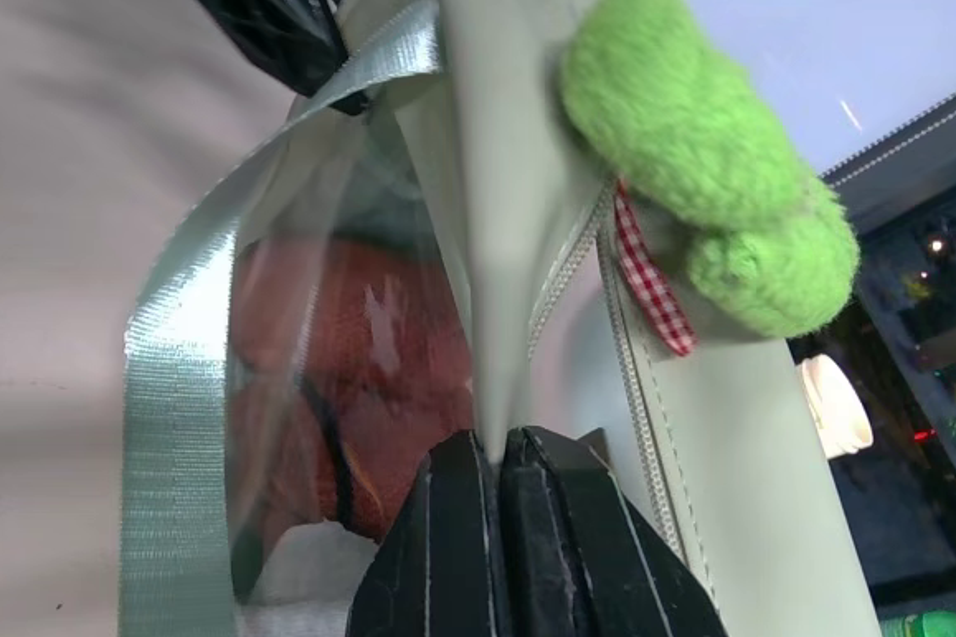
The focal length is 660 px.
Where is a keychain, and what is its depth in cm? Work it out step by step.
Location: (704, 142)
Edges: (654, 204), (774, 114)
Span in pixels = √((774 − 654)² + (204 − 114)²) = 150 px
Actual span ≈ 2.5 cm
Depth = focal length × actual span / span in pixels = 660 × 2.5 / 150 = 11.0 cm
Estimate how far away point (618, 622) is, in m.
0.061
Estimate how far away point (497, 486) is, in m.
0.081
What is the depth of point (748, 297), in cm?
12.0
